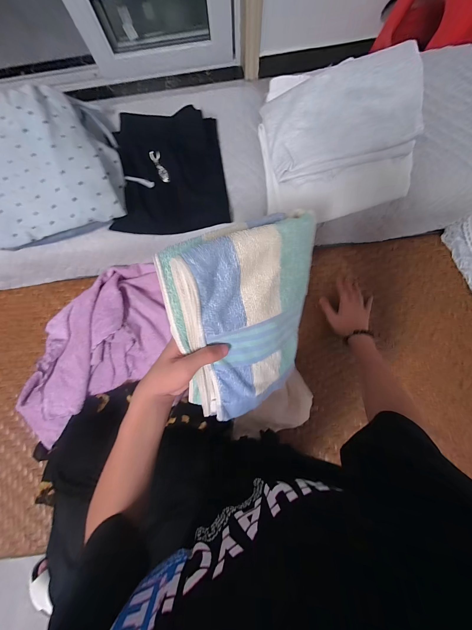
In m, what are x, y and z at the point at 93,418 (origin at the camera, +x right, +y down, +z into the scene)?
(-0.343, 0.250, 0.566)

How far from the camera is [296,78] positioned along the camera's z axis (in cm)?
44.6

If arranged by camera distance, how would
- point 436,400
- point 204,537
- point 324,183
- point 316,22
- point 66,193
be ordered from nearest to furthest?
point 204,537 < point 66,193 < point 324,183 < point 436,400 < point 316,22

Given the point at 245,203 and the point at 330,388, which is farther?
the point at 330,388

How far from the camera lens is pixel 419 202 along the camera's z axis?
46.5 centimetres

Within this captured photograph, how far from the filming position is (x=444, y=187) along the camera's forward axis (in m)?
0.46

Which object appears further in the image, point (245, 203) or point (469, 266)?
point (469, 266)

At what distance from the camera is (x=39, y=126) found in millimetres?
382

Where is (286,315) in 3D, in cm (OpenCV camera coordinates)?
(6.5, 0.1, 29.9)

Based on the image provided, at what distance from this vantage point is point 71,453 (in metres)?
0.55

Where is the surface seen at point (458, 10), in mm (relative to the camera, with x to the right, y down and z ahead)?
(611, -834, 643)

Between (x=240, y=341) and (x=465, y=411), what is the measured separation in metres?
0.67

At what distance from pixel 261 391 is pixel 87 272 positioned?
21.25 inches

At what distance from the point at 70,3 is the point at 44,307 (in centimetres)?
116.4

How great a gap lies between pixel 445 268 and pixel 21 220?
92.9 cm

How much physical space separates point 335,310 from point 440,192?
298mm

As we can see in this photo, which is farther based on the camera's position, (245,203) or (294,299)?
(245,203)

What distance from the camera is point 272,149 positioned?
0.44 metres

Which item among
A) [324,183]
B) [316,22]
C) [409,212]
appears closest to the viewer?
[324,183]

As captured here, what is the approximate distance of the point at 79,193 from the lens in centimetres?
38.9

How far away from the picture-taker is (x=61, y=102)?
407 millimetres

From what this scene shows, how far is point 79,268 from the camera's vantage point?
573mm

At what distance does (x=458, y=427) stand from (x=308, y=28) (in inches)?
59.27
